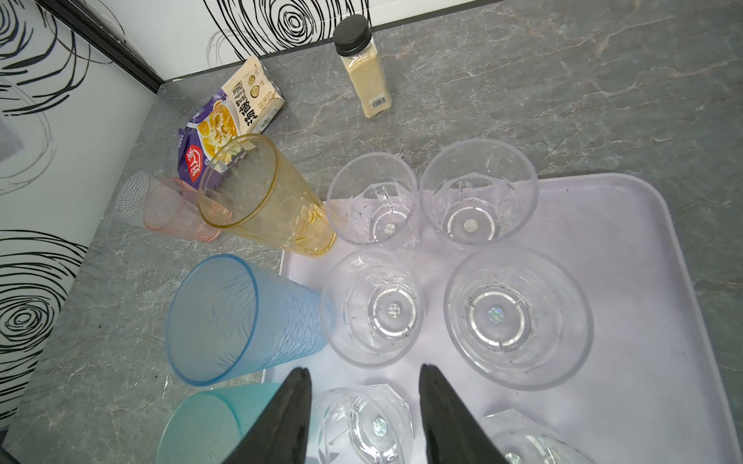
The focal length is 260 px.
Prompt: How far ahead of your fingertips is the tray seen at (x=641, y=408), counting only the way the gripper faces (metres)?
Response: Approximately 0.054 m.

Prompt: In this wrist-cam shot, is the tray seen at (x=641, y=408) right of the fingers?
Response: yes

